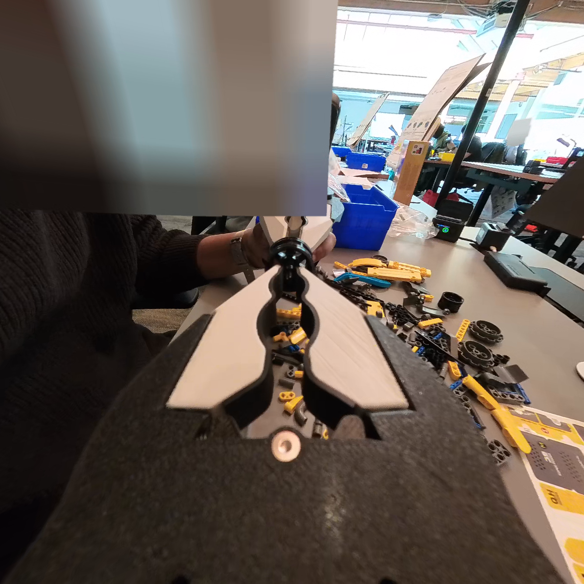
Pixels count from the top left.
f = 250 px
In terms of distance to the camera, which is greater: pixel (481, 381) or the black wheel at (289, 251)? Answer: pixel (481, 381)
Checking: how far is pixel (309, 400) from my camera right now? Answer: 7.6cm
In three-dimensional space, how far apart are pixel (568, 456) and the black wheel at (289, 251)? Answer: 30.1cm
